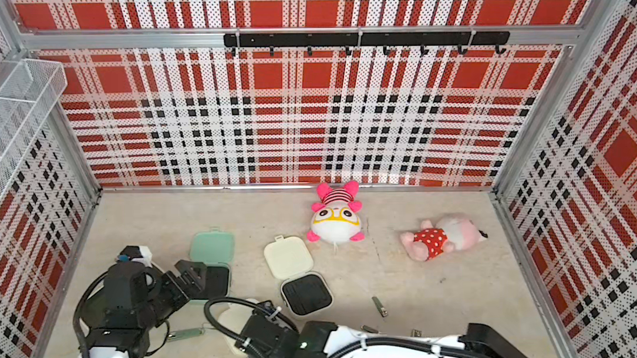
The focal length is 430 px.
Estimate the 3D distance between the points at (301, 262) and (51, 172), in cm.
66.3
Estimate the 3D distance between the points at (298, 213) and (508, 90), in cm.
59.7
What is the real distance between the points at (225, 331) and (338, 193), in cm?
59.8
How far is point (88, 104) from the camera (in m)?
1.059
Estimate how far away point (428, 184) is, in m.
1.268
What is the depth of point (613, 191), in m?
0.860
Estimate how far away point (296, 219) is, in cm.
116.3
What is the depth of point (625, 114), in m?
0.826
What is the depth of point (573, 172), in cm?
97.7
